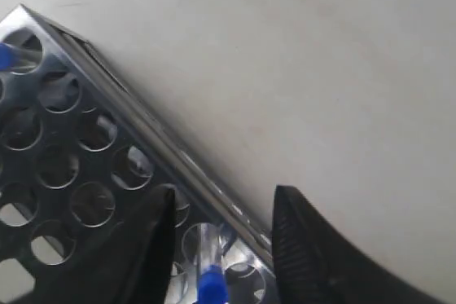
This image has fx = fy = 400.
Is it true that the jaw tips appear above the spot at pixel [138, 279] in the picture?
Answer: yes
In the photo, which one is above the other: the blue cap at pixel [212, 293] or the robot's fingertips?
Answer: the robot's fingertips
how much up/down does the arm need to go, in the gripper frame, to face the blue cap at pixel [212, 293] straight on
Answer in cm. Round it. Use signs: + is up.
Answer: -5
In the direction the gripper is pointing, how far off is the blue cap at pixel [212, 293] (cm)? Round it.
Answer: 2
